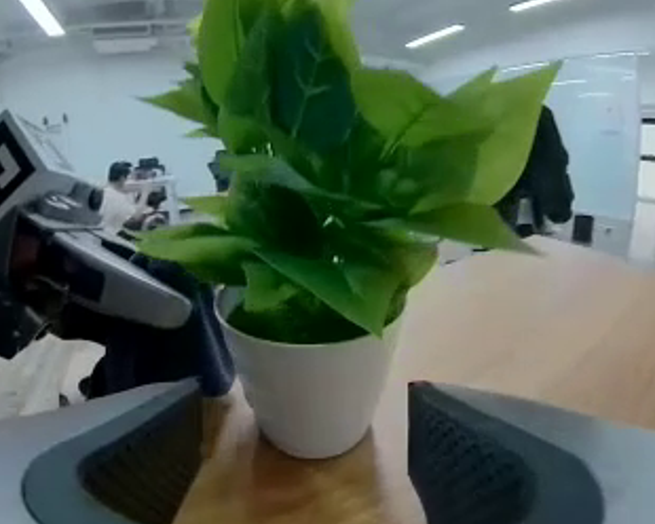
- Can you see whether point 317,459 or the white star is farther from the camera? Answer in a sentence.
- I don't see any white star in this image.
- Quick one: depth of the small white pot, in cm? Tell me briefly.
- Roughly 17.7cm from the viewpoint.
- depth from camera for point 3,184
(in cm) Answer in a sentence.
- I'd estimate 13.2cm.
